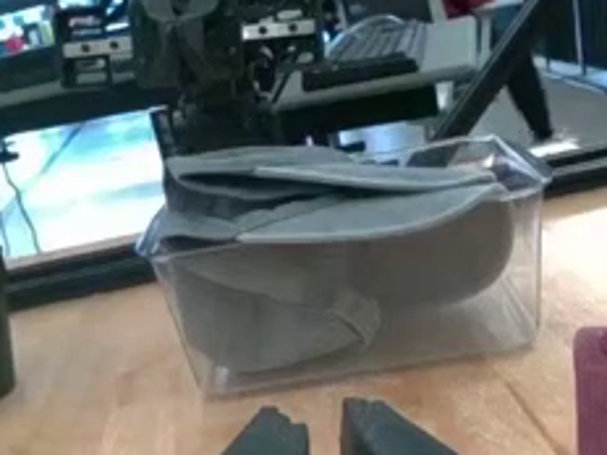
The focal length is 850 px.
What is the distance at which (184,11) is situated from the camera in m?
0.554

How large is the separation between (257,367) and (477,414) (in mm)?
138

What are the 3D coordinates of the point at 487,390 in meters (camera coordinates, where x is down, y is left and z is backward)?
(0.093, -0.103, -0.484)

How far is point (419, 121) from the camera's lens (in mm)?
1223

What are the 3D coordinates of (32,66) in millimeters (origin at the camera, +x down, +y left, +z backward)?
(-257, 436, -1342)

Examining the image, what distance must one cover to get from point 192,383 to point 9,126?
869 mm

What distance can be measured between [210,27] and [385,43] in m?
0.830

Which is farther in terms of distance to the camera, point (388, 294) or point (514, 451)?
point (388, 294)

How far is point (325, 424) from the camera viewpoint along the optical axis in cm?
47.9

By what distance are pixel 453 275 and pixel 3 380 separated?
325 mm

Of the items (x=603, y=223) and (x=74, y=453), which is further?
(x=603, y=223)

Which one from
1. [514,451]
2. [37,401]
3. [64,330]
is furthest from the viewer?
[64,330]

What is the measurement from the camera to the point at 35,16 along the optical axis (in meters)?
1.399

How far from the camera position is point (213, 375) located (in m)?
0.528

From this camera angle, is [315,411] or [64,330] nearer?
[315,411]

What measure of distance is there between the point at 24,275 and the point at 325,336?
39.5 cm

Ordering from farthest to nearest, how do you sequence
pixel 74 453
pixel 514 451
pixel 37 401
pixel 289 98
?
pixel 289 98
pixel 37 401
pixel 74 453
pixel 514 451

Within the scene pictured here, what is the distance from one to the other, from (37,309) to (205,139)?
222 millimetres

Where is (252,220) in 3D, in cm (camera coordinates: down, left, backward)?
(-0.3, 3.0, -48.5)

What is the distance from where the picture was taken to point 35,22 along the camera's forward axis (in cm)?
139.2

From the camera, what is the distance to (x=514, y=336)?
52.7 cm

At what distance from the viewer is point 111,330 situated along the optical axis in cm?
67.3

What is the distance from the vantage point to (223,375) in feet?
1.730
